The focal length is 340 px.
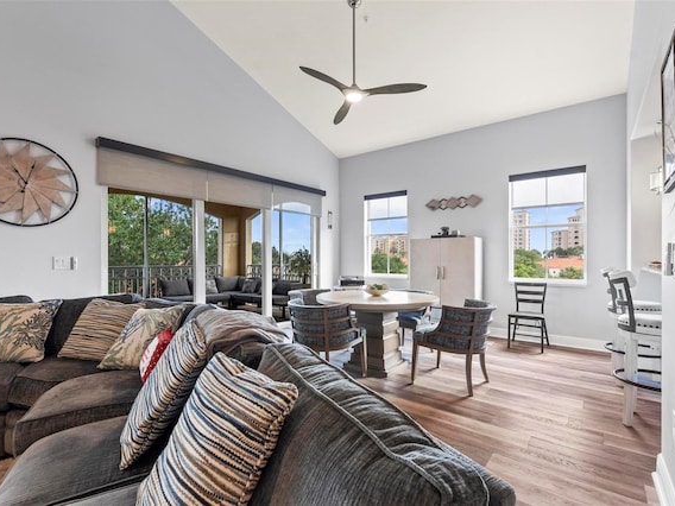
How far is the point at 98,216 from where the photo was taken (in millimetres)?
3435

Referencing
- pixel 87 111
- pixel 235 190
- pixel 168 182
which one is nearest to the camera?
pixel 87 111

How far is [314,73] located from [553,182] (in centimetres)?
374

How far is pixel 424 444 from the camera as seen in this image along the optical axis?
0.67m

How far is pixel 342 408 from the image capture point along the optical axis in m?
0.75

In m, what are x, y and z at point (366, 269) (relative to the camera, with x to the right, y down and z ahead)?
(0.54, 0.30, 6.43)

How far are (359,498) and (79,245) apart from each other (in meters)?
3.81

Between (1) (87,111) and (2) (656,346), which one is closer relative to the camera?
(2) (656,346)

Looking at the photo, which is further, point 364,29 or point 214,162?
point 214,162

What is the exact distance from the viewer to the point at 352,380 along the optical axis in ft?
3.01

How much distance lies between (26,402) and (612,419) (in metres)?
3.90

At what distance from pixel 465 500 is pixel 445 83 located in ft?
15.5

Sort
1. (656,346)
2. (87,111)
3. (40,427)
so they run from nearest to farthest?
(40,427) → (656,346) → (87,111)

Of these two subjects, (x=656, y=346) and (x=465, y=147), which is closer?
(x=656, y=346)

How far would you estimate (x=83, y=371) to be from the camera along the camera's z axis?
6.96ft

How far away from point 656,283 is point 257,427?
4.72 meters

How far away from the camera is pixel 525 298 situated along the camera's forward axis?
4.79 m

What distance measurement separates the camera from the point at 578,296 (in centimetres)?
457

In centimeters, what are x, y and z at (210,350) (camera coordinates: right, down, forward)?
(-49, 38, 131)

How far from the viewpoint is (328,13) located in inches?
140

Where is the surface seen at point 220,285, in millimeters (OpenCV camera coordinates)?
(-2238, 624, 6504)

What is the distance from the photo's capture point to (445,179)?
5561mm

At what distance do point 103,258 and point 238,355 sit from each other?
117 inches
